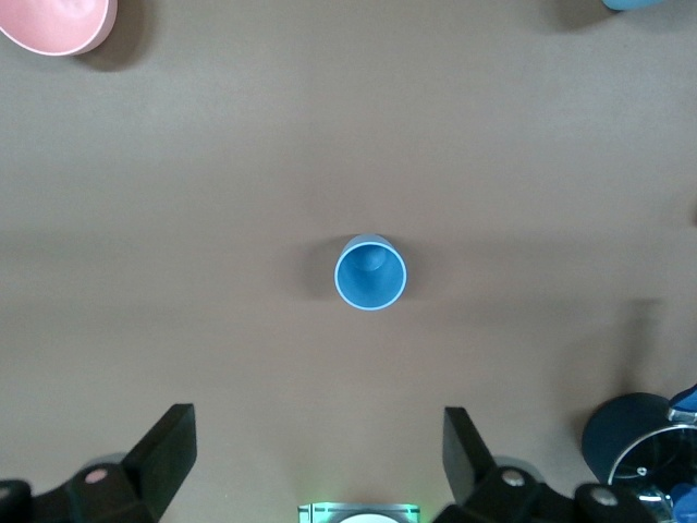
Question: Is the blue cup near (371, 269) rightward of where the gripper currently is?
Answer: yes

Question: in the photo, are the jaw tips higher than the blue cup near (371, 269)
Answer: No.

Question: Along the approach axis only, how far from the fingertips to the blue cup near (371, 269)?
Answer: 40.3 cm forward.

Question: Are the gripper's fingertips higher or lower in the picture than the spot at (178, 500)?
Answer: Higher.

